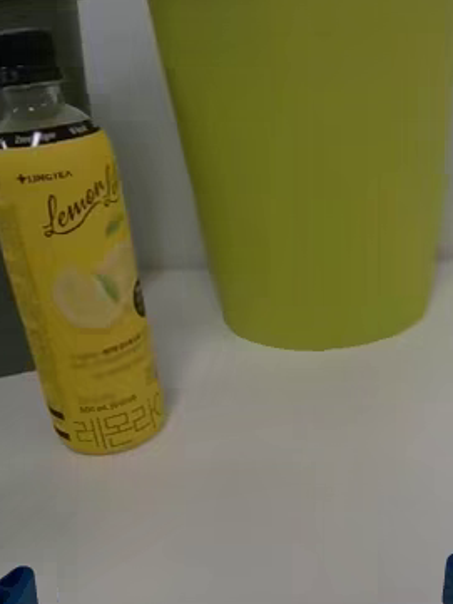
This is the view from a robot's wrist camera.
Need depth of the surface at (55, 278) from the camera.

Around 31.5 cm

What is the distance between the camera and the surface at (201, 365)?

Around 44.6 cm

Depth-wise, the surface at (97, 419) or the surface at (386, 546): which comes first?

The surface at (386, 546)

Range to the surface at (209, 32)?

Around 37.8 cm

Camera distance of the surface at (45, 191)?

Around 30.0 cm

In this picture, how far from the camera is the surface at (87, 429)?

Around 34.9 cm

